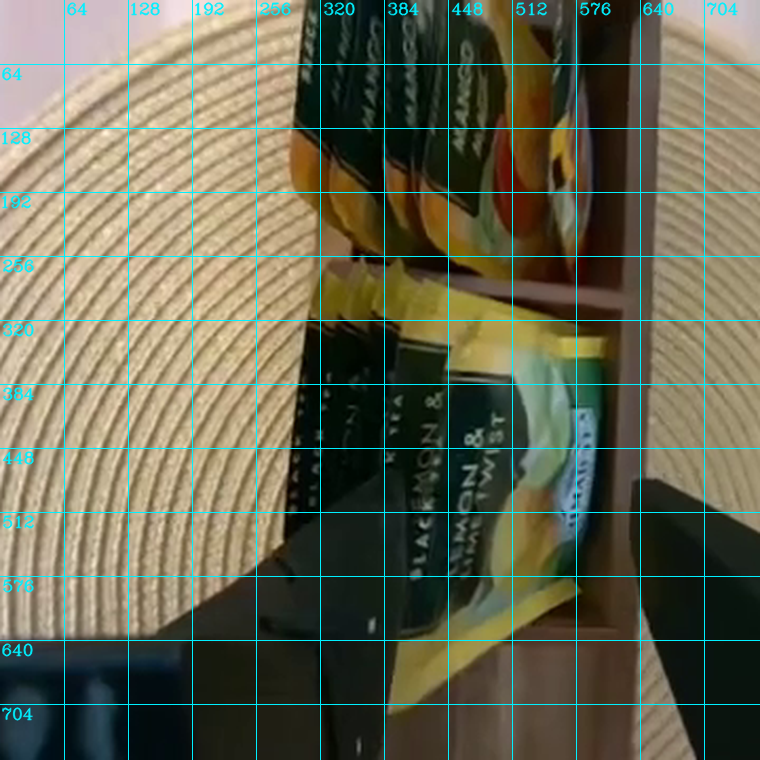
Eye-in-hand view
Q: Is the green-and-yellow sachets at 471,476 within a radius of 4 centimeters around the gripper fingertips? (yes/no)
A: yes
